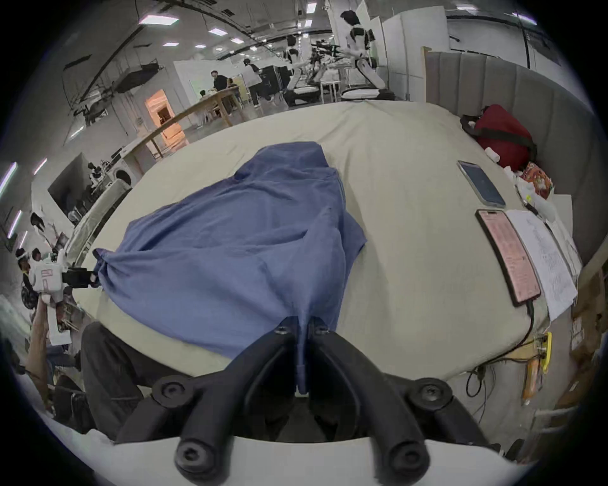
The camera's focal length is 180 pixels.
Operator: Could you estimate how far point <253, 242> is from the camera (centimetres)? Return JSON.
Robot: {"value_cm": 24}
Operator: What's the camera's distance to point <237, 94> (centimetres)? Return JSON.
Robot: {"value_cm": 452}
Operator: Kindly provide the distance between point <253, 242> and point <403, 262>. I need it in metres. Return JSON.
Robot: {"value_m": 0.19}
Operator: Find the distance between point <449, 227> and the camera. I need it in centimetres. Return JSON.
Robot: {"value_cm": 20}
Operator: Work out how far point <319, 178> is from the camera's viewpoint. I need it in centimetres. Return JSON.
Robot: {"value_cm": 30}
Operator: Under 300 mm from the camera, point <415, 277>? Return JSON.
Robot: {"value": true}
